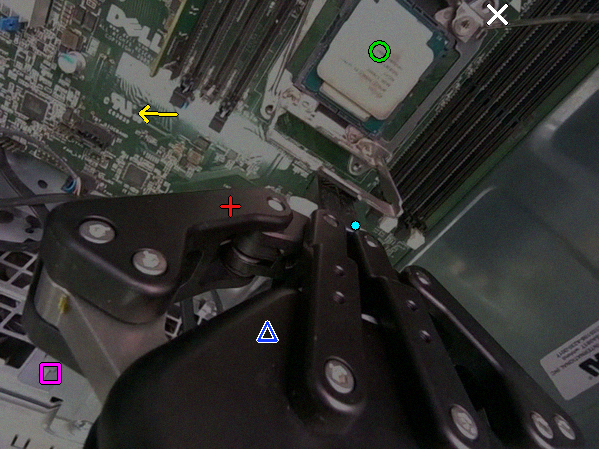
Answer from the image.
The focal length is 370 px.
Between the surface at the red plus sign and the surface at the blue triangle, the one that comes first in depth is the surface at the blue triangle.
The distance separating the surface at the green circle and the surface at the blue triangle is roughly 0.142 meters.
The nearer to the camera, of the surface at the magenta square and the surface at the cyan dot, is the surface at the cyan dot.
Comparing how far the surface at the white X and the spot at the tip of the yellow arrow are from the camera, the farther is the spot at the tip of the yellow arrow.
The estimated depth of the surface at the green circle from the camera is 0.167 meters.
